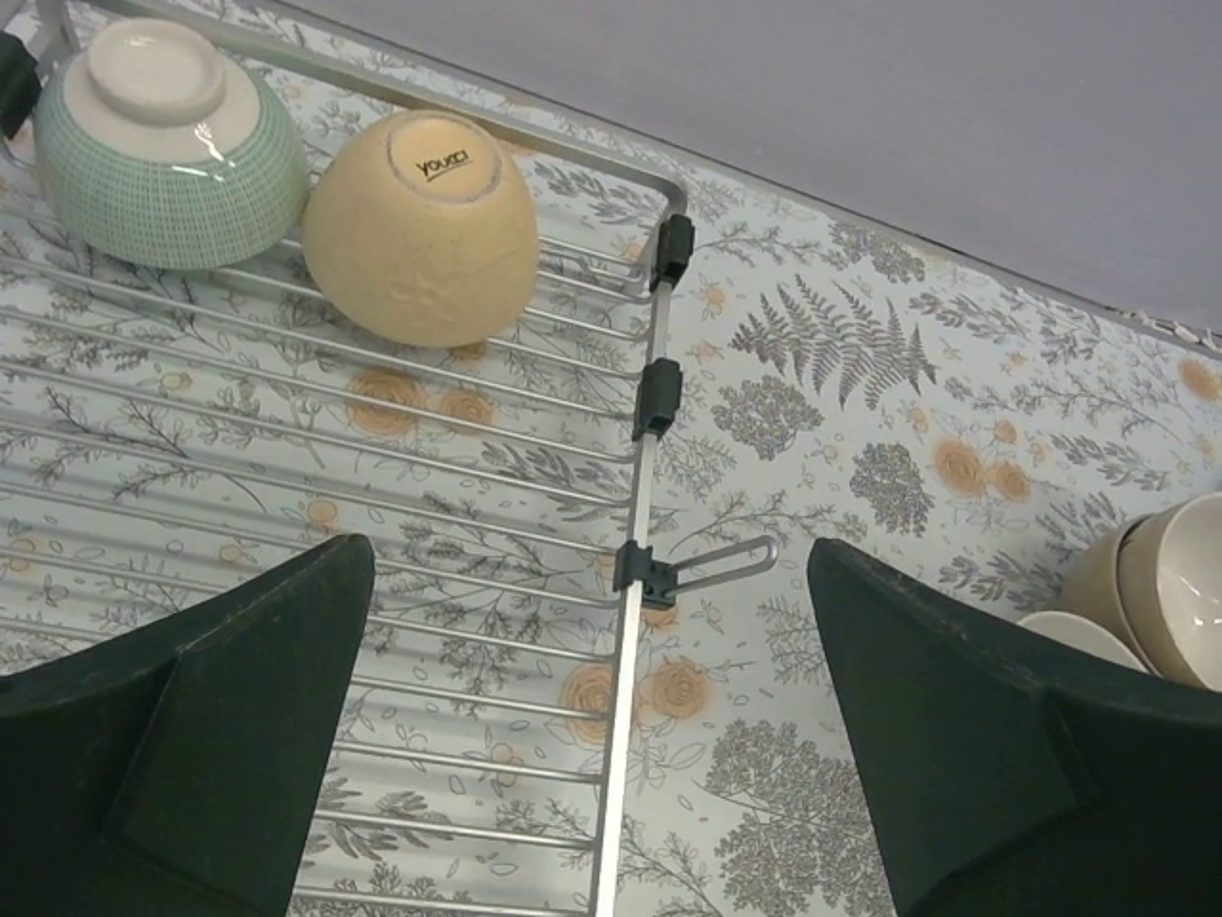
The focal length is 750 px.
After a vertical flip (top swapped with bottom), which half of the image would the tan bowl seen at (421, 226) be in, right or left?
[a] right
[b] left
b
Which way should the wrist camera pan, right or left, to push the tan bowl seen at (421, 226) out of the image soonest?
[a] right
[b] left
a
